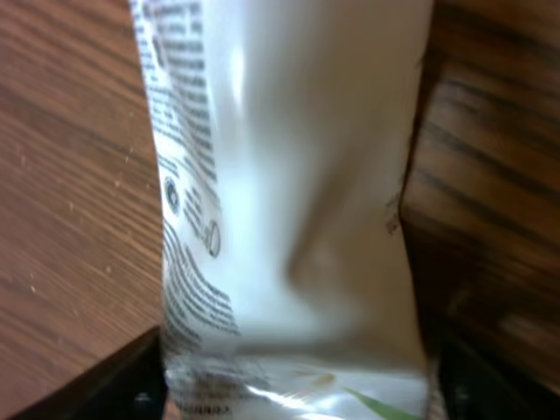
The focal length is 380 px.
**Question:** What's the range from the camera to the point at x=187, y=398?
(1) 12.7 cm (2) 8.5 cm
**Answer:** (2)

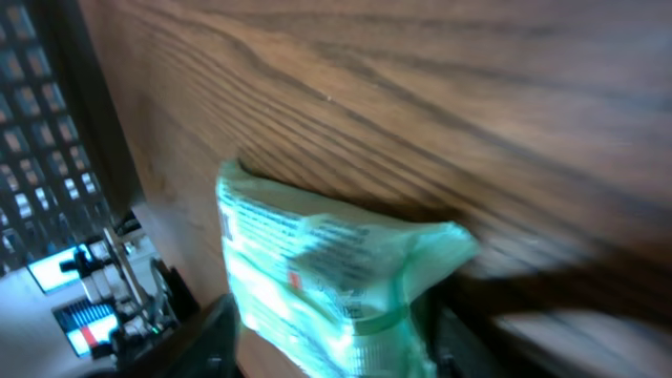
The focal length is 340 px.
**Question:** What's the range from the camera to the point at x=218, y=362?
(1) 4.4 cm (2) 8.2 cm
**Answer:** (2)

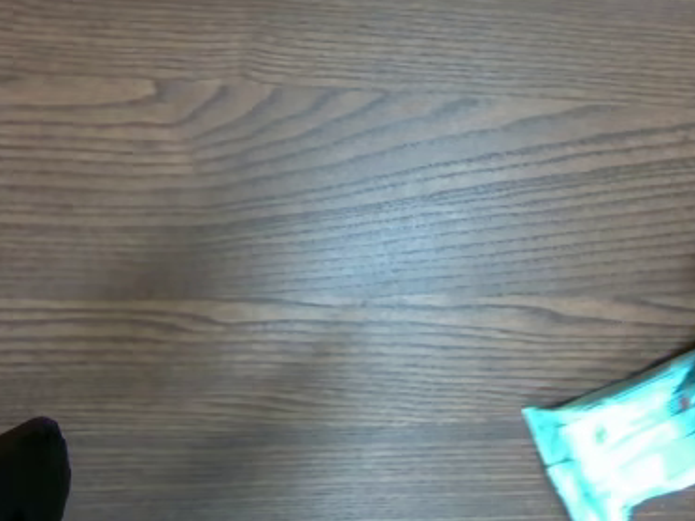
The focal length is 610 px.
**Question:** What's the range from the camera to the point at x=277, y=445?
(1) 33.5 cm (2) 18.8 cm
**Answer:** (1)

